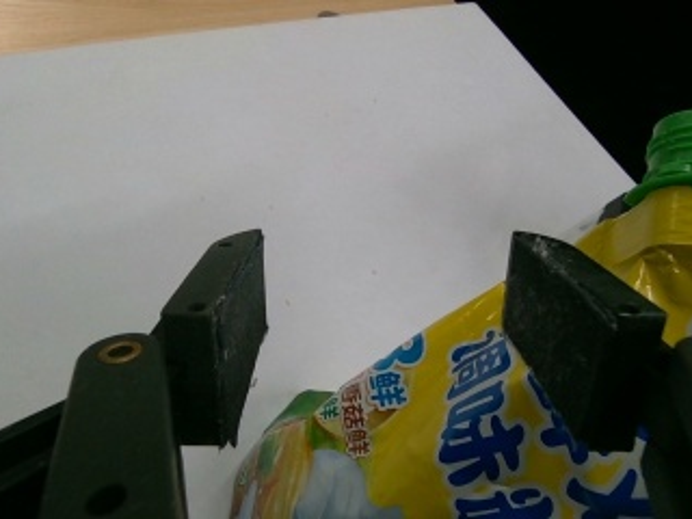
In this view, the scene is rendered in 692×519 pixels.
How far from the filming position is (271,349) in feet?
0.740

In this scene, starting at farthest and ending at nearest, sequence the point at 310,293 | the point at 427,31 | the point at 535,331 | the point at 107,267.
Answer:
the point at 427,31 → the point at 310,293 → the point at 107,267 → the point at 535,331

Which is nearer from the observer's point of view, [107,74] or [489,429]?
[489,429]

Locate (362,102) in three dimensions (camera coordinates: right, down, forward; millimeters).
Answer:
(12, -120, 359)

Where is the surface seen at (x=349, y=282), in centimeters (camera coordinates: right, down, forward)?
(0.2, 1.3, 26.9)

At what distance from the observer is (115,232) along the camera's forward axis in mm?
215

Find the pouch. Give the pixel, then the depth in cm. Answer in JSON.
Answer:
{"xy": [487, 433], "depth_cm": 10.7}

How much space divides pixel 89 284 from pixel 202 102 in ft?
0.441

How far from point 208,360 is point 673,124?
4.41 inches

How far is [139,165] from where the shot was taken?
238mm

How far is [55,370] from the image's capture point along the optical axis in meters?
0.177

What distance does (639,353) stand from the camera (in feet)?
0.226

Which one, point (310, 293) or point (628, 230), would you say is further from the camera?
point (310, 293)

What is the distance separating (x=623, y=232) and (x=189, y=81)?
0.257 metres

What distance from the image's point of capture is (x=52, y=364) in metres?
0.177

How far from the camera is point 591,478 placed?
0.094 m

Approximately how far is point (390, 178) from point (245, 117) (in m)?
0.107

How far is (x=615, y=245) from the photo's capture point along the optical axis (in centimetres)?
10.9
